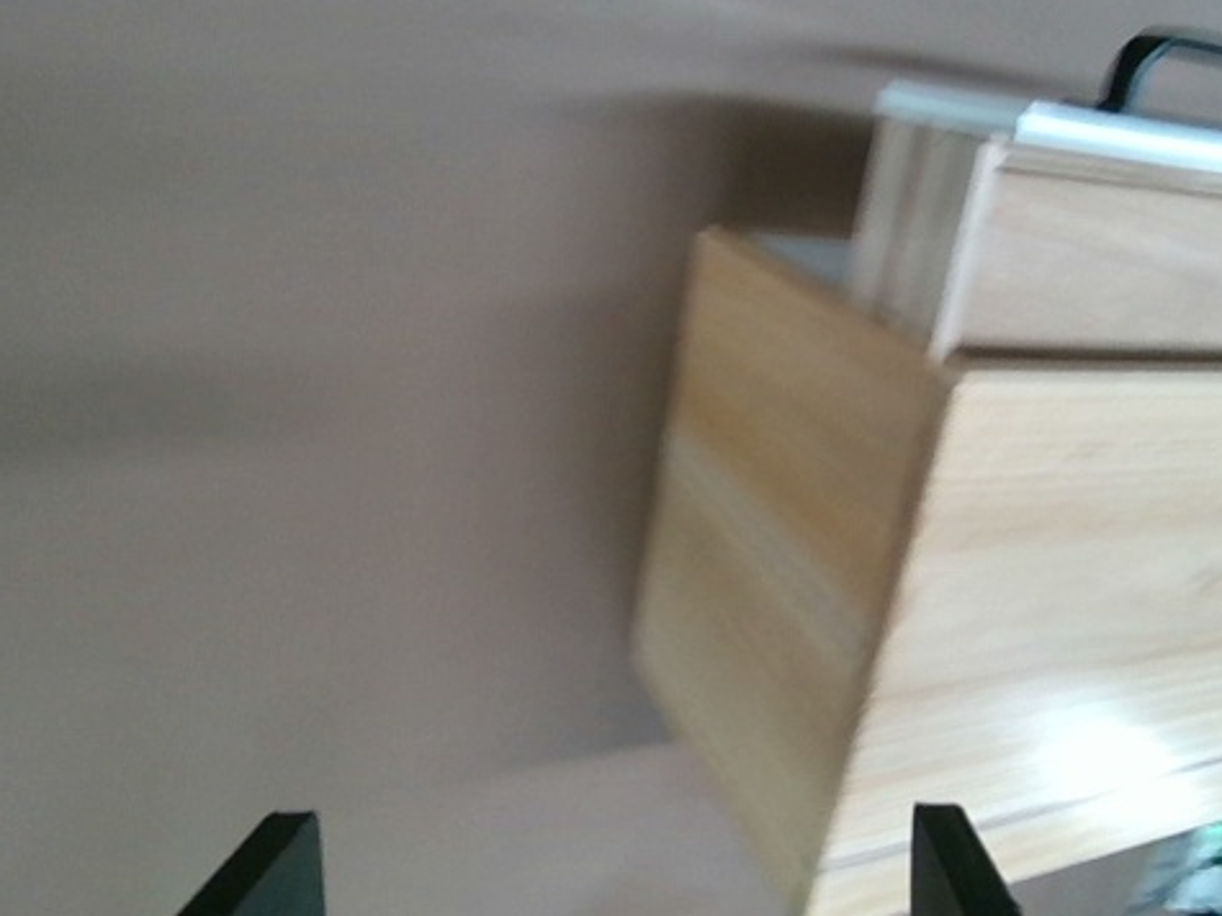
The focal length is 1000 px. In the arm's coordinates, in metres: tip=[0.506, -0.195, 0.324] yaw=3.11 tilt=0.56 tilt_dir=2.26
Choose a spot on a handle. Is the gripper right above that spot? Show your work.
Handle: pixel (1135, 57)
Spot straight below the gripper: (364, 263)
Offset right in the picture ≈ 0.268 m
Offset up in the picture ≈ 0.082 m
Picture right, in the arm's axes = (cos(yaw), sin(yaw)) = (cos(3.11), sin(3.11)) = (-1.000, 0.032)
Picture up, in the arm's axes = (-sin(yaw), cos(yaw)) = (-0.032, -1.000)
Move = offset right × picture right + offset up × picture up = 0.268 × (-1.000, 0.032) + 0.082 × (-0.032, -1.000) = (-0.271, -0.073) m
New position = tip + move = (0.506, -0.195) + (-0.271, -0.073) = (0.235, -0.268) m
Distance to move = √((-0.271)² + (-0.073)²) = 0.281 m
Lined up (within 0.02 m)? 0.281 ≥ 0.02, so no
